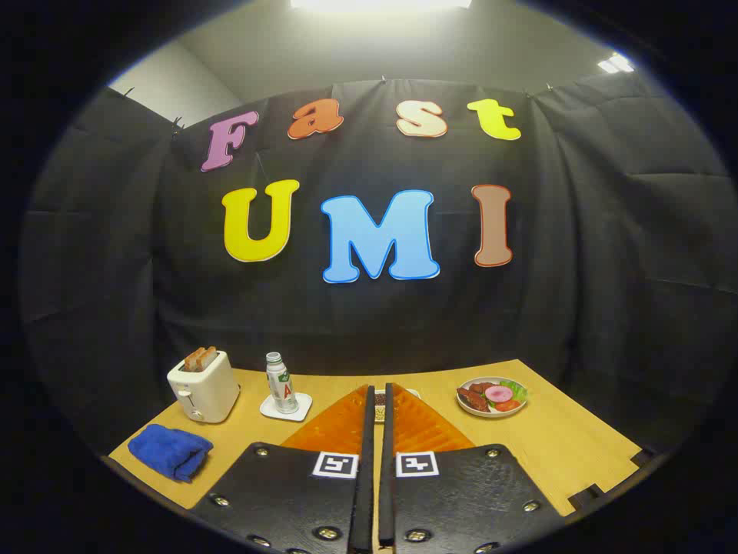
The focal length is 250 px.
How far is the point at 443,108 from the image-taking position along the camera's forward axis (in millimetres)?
787

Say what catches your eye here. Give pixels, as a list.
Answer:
- table [580, 454]

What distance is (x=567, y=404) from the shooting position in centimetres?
44.0

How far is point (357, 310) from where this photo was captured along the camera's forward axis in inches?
31.82

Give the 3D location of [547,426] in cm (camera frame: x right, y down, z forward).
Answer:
(41.9, 40.7, 37.8)

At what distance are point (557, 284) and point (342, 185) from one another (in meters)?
0.844

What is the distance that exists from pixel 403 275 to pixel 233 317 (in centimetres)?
63.2

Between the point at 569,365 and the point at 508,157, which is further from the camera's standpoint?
the point at 508,157

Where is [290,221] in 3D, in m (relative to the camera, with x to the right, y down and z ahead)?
(-0.267, -0.213, 0.805)

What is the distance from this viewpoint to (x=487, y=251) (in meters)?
0.782

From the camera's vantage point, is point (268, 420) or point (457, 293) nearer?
point (268, 420)

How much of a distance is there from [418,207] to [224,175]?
0.780m

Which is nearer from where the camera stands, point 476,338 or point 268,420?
point 268,420

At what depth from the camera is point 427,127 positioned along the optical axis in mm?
791

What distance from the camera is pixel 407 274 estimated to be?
0.796m

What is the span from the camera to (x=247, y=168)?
2.668ft

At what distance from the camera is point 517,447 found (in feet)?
1.120

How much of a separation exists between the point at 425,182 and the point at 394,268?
0.357 m
